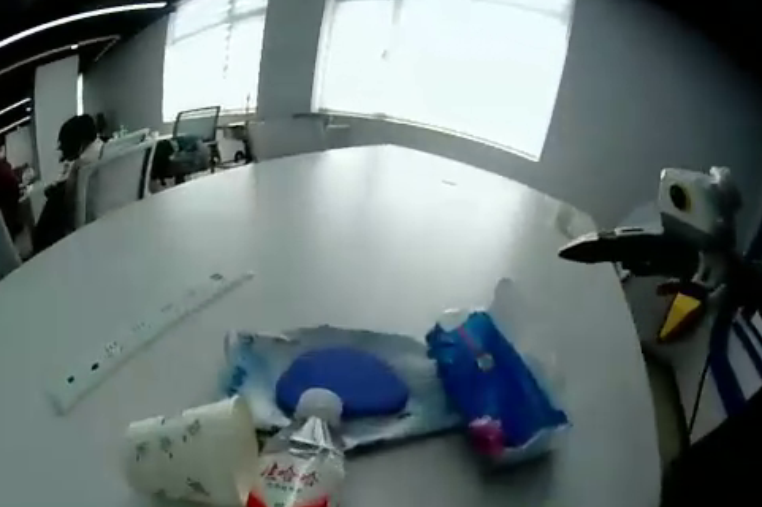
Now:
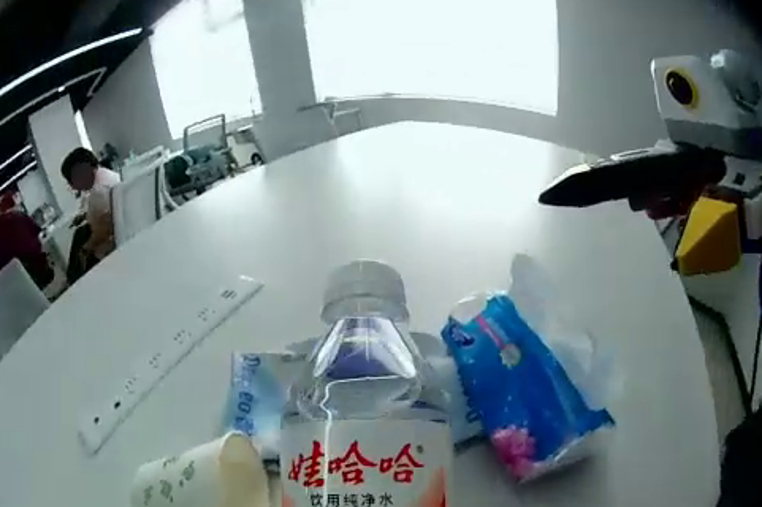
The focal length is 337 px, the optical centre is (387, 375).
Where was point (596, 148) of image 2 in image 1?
[570, 197]
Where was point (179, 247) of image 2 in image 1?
[167, 228]
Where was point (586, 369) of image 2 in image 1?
[550, 380]
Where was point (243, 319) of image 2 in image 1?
[233, 302]
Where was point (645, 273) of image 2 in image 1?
[603, 310]
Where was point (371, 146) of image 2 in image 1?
[359, 163]
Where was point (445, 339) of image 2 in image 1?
[430, 342]
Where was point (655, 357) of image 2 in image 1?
[604, 379]
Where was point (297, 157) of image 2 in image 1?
[286, 162]
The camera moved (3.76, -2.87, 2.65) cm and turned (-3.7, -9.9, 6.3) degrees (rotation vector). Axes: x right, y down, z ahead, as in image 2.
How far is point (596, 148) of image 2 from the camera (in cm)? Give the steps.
In image 1: (570, 197)
Lens distortion: too large to triangulate
Depth ≈ 122.3 cm
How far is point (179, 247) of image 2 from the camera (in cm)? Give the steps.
In image 1: (167, 228)
Lens distortion: too large to triangulate
Depth ≈ 53.1 cm
